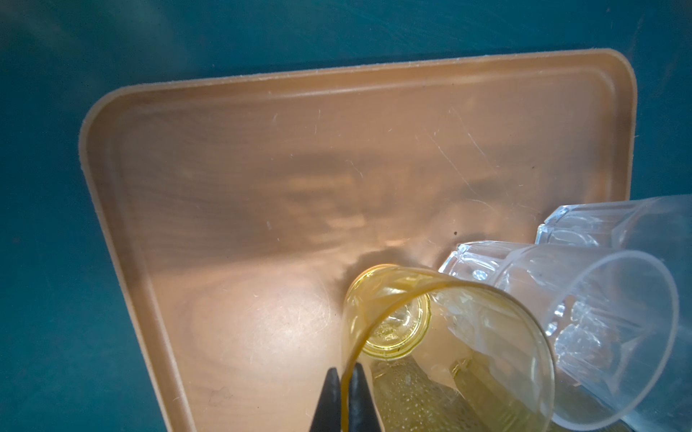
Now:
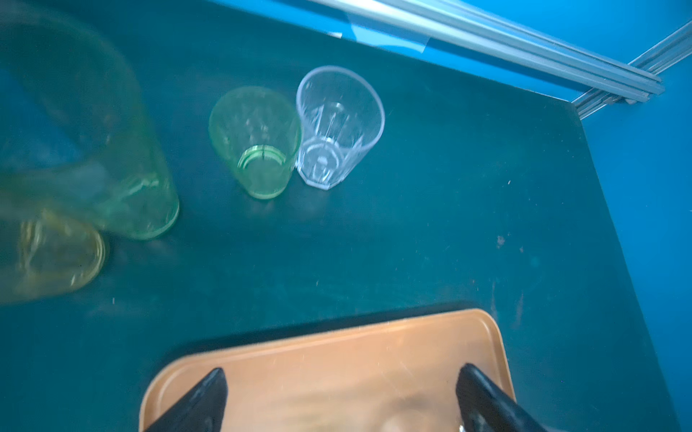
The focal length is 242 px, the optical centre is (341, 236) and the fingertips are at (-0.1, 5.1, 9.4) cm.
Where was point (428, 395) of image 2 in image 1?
[502, 183]
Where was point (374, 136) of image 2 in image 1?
out of view
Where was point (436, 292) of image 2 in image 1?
[542, 28]
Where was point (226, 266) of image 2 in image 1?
out of view
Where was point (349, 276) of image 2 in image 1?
out of view
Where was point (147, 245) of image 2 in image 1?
out of view
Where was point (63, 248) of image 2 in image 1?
out of view
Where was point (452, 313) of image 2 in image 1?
[564, 53]
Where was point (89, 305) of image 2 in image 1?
out of view
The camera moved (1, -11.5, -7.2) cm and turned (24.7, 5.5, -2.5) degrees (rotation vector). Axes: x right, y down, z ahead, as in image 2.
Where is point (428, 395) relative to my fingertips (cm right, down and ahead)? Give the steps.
Match in image 1: (502, 183)
Lens distortion: small, but non-square pixels can throw off triangulation
Estimated depth ≈ 27.2 cm
Right of the camera ≈ 9.8 cm
Down from the camera ≈ 16.6 cm
From the fingertips = (right, down, depth) - fingertips = (9.8, 16.6, 27.2) - (-0.1, 5.1, 9.4) = (9.9, 11.5, 17.8) cm
Is that point where the fingertips would close? no
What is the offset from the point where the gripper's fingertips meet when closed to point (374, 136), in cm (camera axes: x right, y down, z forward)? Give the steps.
Match in image 1: out of view, so can't triangulate
Estimated depth ≈ 22.8 cm
Right of the camera ≈ 3.2 cm
Down from the camera ≈ -8.8 cm
From the fingertips = (right, down, depth) - fingertips = (3.2, -8.8, 22.8) - (-0.1, 5.1, 9.4) = (3.3, -13.9, 13.4) cm
Is that point where the fingertips would close? no
